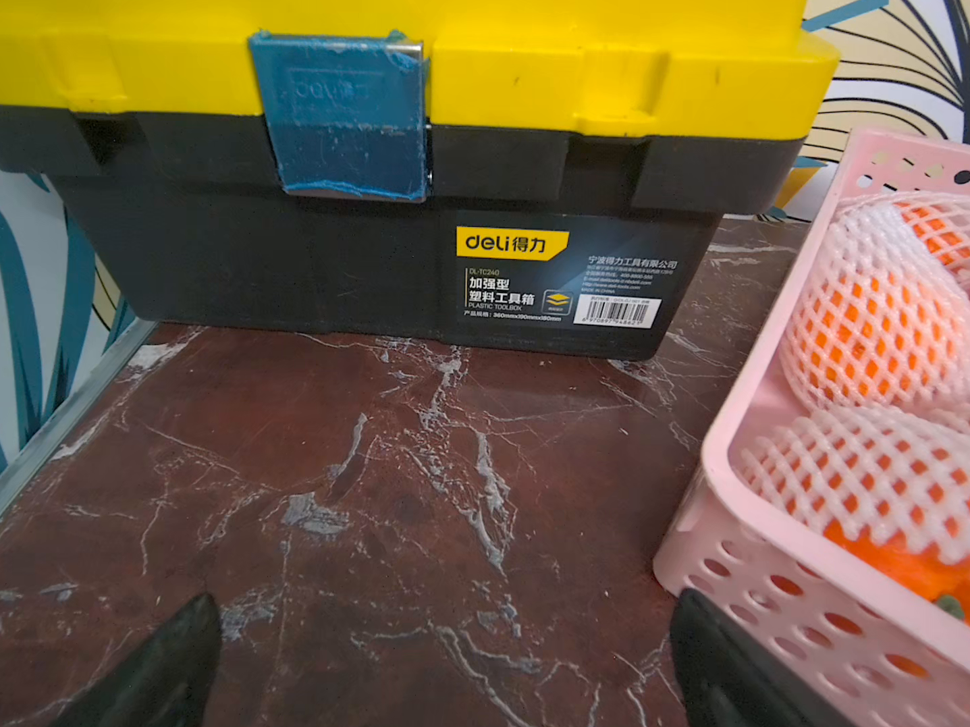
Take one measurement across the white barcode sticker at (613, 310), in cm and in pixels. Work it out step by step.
Physical span ~ 4.2 cm
Edges: (576, 308), (656, 314)
Span in the image = sqrt((656 - 576)**2 + (314 - 308)**2) = 80 px
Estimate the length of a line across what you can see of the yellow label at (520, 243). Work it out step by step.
Physical span ~ 5.4 cm
Edges: (456, 240), (566, 246)
Span in the image = sqrt((566 - 456)**2 + (246 - 240)**2) = 110 px
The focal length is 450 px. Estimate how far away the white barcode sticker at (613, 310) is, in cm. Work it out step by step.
Depth = focal length * physical span / span in the image = 450 * 4.2 / 80 = 23.6 cm
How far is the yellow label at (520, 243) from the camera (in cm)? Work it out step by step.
Depth = focal length * physical span / span in the image = 450 * 5.4 / 110 = 22.1 cm
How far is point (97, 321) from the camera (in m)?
0.338
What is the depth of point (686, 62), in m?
0.156
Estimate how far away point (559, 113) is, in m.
0.169
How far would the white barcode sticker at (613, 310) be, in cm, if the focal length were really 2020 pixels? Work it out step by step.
Depth = focal length * physical span / span in the image = 2020 * 4.2 / 80 = 106.0 cm
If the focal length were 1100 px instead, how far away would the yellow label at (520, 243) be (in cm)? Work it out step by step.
Depth = focal length * physical span / span in the image = 1100 * 5.4 / 110 = 54.0 cm
